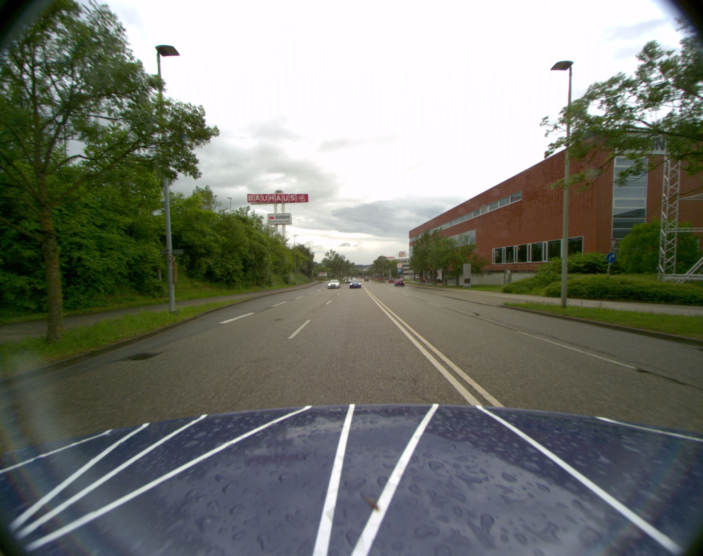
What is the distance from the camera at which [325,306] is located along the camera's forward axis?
1537 centimetres

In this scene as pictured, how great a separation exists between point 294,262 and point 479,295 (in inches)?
1526

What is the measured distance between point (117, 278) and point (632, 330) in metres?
22.2

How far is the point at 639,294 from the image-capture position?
12.7 m

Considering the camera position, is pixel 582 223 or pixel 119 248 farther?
pixel 582 223

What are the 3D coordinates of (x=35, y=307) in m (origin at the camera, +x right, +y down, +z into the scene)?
(-12.48, 1.07, 9.70)

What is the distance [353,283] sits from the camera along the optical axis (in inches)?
1531

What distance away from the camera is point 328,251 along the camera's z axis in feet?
191

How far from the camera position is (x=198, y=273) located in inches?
864

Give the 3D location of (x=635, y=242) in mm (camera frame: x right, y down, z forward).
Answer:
(20733, -2776, 18102)

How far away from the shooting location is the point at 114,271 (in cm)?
1218

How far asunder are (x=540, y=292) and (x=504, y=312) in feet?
28.9

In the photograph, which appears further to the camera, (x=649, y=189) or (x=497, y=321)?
(x=649, y=189)

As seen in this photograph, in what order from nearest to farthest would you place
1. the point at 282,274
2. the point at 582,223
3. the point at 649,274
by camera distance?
the point at 649,274 < the point at 582,223 < the point at 282,274

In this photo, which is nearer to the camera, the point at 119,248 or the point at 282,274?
the point at 119,248

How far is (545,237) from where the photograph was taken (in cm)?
3064

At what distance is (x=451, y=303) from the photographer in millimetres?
16368

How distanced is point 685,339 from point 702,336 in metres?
0.38

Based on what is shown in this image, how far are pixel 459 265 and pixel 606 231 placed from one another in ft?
50.5

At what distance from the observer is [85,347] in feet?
18.3

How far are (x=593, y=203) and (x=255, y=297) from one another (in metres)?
33.9

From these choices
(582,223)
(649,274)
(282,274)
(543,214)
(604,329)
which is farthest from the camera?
(282,274)

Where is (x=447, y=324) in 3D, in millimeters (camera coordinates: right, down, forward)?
(3447, 1568, 8958)
